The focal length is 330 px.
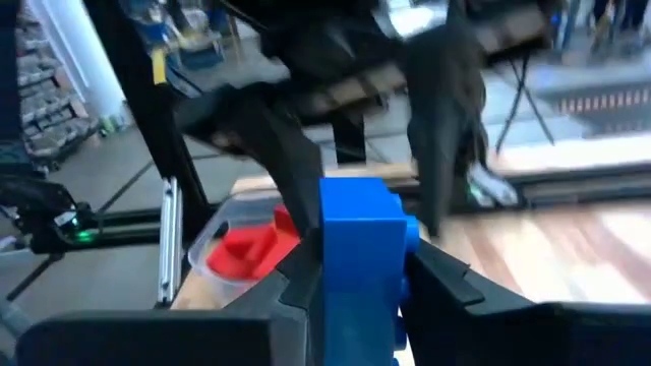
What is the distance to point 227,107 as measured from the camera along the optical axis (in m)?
0.162

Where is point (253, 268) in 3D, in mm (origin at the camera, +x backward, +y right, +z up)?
(-349, -81, -88)

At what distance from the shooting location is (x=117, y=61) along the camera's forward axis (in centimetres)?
35.3

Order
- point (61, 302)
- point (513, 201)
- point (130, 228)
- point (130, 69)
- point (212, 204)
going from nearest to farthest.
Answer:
1. point (130, 69)
2. point (513, 201)
3. point (212, 204)
4. point (130, 228)
5. point (61, 302)

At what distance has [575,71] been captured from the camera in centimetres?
350.1

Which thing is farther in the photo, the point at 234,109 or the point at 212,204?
the point at 212,204

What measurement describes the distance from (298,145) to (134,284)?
1.847 m

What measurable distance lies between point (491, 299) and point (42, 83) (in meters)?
4.221

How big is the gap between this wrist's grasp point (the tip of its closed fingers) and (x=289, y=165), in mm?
60

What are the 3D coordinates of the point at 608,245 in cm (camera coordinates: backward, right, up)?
(-37.7, 32.0, -7.0)

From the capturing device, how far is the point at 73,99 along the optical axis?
3.334m

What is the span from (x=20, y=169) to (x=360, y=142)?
56.0 centimetres

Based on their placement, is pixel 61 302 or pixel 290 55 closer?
pixel 290 55

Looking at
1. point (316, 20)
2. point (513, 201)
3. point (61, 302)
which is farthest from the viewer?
point (61, 302)

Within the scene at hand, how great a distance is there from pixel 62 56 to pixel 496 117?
4.153 m

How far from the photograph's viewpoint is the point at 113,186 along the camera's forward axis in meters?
2.585

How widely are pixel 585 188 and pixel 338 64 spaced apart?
0.451m

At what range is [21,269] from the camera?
186.9 centimetres

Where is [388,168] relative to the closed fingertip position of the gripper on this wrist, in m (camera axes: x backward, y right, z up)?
(-0.486, 0.092, 0.049)

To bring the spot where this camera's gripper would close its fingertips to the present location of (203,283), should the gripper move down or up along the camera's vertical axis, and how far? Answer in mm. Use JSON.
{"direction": "down", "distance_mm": 105}

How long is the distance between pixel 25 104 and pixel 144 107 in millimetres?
3726

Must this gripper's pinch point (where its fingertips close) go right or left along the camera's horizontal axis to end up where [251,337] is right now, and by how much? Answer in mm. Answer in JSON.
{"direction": "left", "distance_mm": 20}

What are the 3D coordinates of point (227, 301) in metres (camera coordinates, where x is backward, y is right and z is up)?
(-0.377, -0.119, -0.133)

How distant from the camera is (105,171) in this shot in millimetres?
2869

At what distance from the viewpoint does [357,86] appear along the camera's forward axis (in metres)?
0.160

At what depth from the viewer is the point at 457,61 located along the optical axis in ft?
0.421

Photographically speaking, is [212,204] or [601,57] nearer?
[212,204]
